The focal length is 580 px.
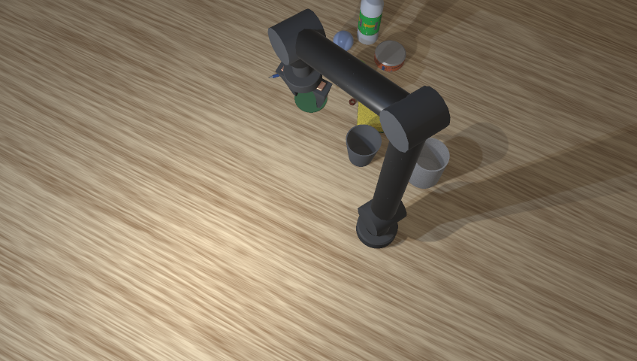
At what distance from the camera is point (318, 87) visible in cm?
122.4

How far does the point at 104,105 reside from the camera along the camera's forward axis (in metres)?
1.536

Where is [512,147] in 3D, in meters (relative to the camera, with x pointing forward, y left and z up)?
(1.510, -0.506, 0.085)

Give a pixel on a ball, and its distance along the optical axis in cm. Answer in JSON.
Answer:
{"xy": [343, 40], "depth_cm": 157.0}

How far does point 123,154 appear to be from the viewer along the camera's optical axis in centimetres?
148.1

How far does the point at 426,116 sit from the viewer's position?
0.876 meters

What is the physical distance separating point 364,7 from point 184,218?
0.707 m

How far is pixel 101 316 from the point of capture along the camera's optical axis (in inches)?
51.96

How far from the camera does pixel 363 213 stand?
1.289 metres

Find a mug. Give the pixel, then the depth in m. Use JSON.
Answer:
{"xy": [430, 161], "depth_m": 1.486}

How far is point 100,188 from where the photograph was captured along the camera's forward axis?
4.734ft

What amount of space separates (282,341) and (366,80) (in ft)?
2.157

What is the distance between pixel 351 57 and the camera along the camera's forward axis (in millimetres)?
981

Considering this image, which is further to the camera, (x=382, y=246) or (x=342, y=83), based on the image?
(x=382, y=246)

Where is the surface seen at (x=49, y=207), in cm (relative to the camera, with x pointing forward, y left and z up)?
(142.1, 66.1, -6.5)

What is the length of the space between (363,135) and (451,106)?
0.275 m

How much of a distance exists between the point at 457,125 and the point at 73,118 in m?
1.010

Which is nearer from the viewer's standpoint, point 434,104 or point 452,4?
point 434,104

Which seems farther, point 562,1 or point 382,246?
point 562,1
